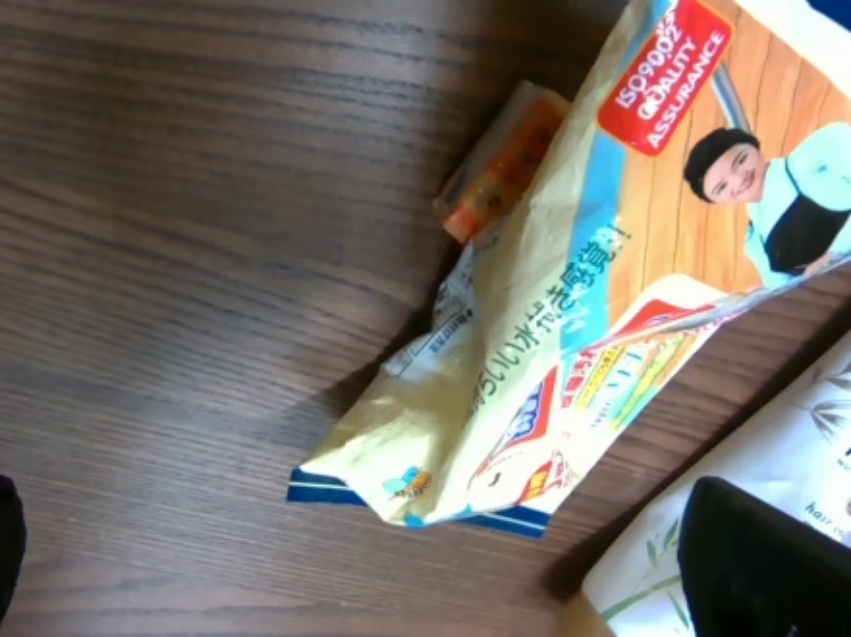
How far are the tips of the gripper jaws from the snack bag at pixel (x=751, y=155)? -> 123 mm
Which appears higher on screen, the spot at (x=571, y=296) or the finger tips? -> the spot at (x=571, y=296)
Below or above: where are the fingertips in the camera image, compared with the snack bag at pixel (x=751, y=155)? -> below
